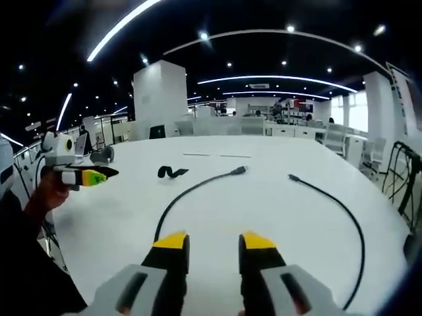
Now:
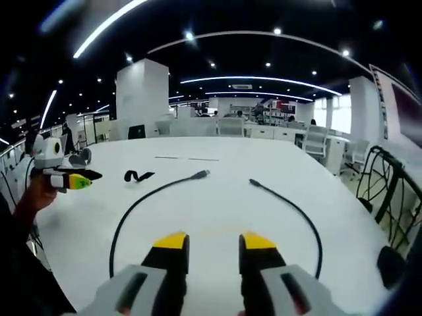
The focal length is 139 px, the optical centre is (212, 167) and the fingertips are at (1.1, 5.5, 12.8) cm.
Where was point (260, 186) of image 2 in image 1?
[299, 181]
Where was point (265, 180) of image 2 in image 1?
[301, 176]
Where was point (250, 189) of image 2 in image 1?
[286, 185]
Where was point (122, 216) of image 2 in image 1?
[161, 214]
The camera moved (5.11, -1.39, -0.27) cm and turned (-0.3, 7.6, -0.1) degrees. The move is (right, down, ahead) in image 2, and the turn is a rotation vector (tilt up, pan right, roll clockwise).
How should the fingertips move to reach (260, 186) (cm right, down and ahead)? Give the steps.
In image 1: (299, 181)
Lens distortion: too large to triangulate
Depth by eye: about 32.2 cm
Right of the camera: about 11.6 cm
Down from the camera: about 4.7 cm
Offset = (right, down, depth) - fingertips = (11.6, 4.7, 32.2) - (1.1, 5.5, 12.8) = (10.5, -0.8, 19.4) cm
Is that point where the fingertips would close? no
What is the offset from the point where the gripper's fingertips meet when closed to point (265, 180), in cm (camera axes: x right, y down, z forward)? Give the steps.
In image 1: (301, 176)
Lens distortion: too large to triangulate
Depth by eye: about 35.1 cm
Right of the camera: about 14.1 cm
Down from the camera: about 3.6 cm
Offset = (right, down, depth) - fingertips = (14.1, 3.6, 35.1) - (1.1, 5.5, 12.8) = (13.0, -1.9, 22.3) cm
Is that point where the fingertips would close? no
